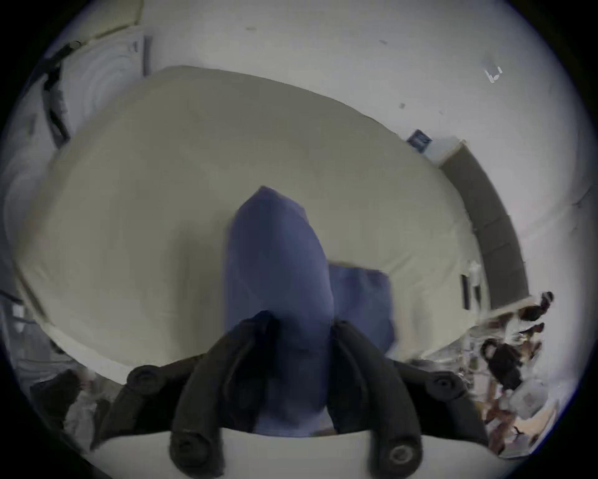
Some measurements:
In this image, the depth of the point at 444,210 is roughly 0.658 meters.
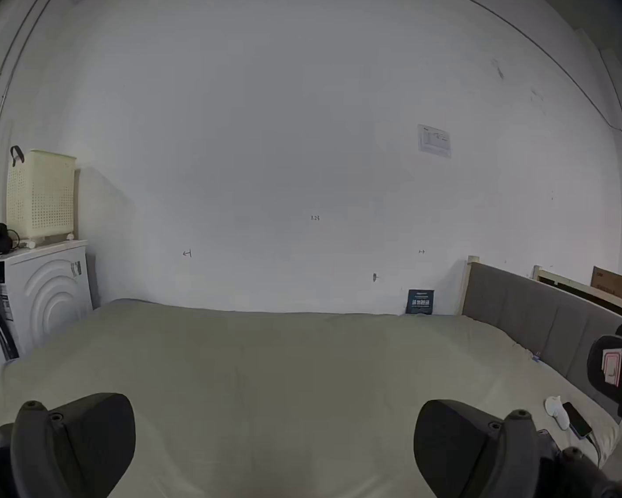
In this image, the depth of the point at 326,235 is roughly 1.242 meters.
